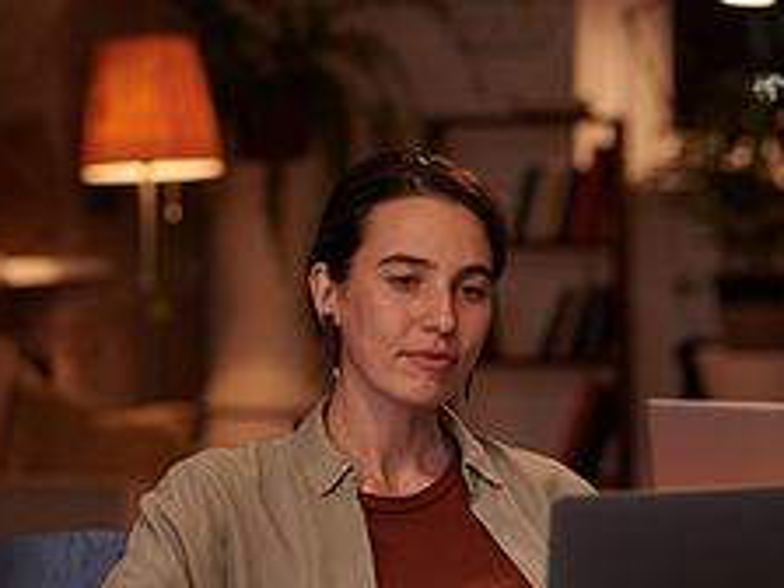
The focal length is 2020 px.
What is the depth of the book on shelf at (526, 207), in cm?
657.4
